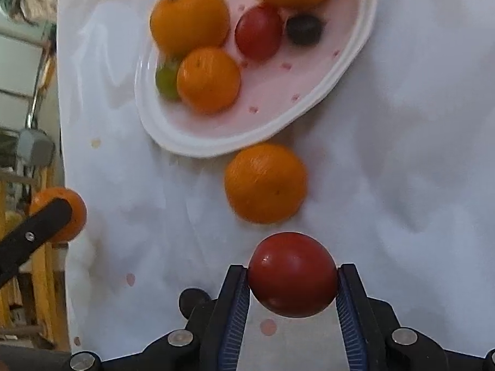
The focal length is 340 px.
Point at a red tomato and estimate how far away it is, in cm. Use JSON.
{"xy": [292, 282], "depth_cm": 11.0}
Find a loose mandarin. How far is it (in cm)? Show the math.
Location: (265, 182)
Edge pixels: (223, 183), (307, 183)
Size in the image = 307 - 223 = 84 px
Physical size ~ 4.5 cm
Distance = focal length * physical size / size in the image = 340 * 4.5 / 84 = 18.2 cm
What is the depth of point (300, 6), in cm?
19.3
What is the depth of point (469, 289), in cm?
13.0
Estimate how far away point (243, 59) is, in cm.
22.6
